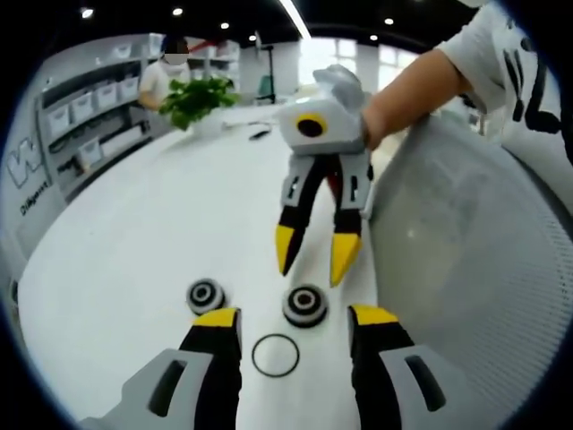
**Question:** Okay, the point at (170,305) versus the point at (226,350): which one's closer to the camera? Use a full sentence.
**Answer:** Between the point at (170,305) and the point at (226,350), the one that comes first in depth is the point at (226,350).

**Question:** Okay, the point at (422,202) versus the point at (286,136): which one's closer to the camera? Use a full sentence.
**Answer:** Between the point at (422,202) and the point at (286,136), the one that comes first in depth is the point at (286,136).

**Question:** Give me the depth of the point at (230,288). (Unit: centimeters) No need to be exact. Use a full sentence.
**Answer:** The camera's distance to the point at (230,288) comes out to 19 centimetres.

**Question:** What's the range from the camera to the point at (245,301) in centimeters? No need to be exact. Use a full sentence.
**Answer:** From where the picture was taken, the point at (245,301) is about 18 centimetres away.

